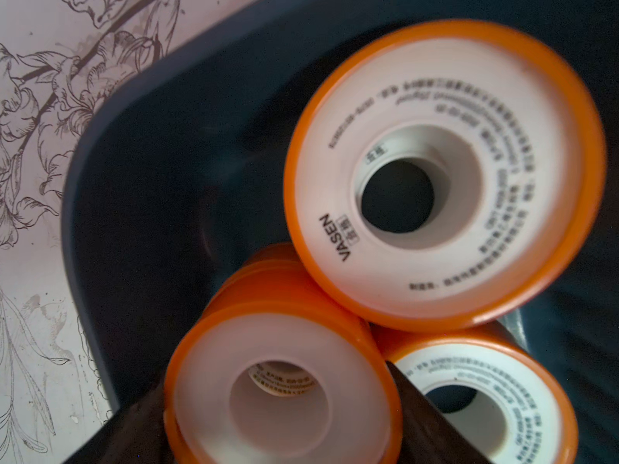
Lining the jaws up with the orange spool seen at 517,421 requires a translation of 8.5 cm to the right and 1.2 cm down.
The orange spool seen at 517,421 is at a depth of 9.3 cm.
